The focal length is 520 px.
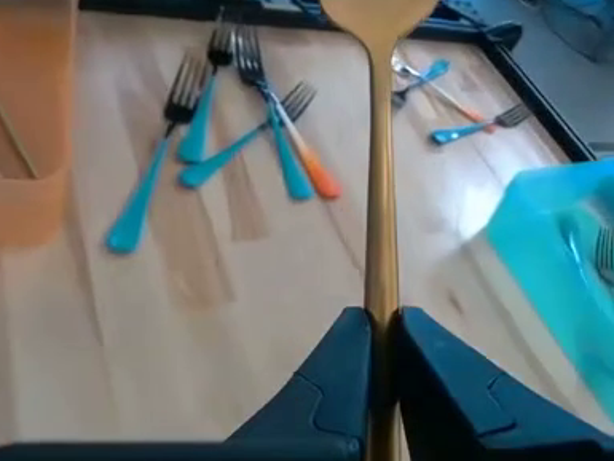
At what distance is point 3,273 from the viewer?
1.057 ft

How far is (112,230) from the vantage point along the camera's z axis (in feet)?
1.178

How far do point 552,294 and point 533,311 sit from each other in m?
0.025

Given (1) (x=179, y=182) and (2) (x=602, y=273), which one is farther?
(2) (x=602, y=273)

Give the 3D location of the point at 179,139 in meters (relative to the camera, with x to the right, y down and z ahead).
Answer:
(-0.103, -0.074, 0.434)

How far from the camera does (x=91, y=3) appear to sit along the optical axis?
500 millimetres

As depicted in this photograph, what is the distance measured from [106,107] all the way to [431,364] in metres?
0.416

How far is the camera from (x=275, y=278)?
0.375m

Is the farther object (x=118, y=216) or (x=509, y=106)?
(x=509, y=106)

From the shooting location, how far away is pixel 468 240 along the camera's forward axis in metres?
0.463

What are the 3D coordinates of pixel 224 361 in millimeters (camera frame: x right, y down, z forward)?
(-51, 82, 326)

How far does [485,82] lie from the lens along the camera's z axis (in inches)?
25.93

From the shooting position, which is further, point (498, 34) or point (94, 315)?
point (498, 34)

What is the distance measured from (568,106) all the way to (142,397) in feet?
9.338

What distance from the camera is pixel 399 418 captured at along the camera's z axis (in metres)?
0.096

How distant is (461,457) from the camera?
6.4cm

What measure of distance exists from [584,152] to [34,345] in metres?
0.583
